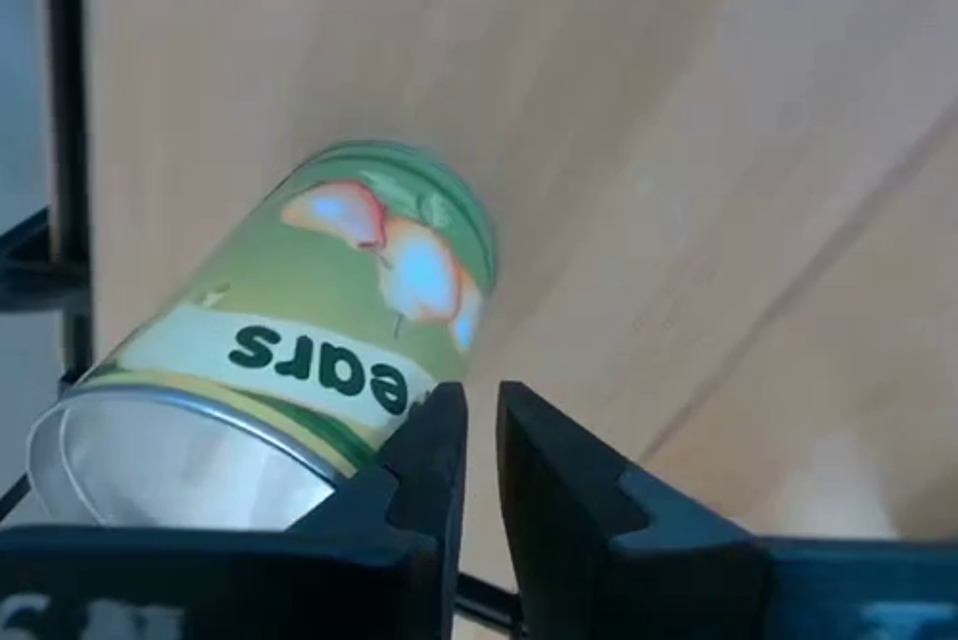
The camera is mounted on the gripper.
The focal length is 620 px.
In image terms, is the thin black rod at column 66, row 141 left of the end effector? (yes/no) Yes
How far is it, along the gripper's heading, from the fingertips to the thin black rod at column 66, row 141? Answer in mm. 119
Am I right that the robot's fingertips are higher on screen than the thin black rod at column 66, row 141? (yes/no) No
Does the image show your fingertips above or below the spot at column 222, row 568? Above
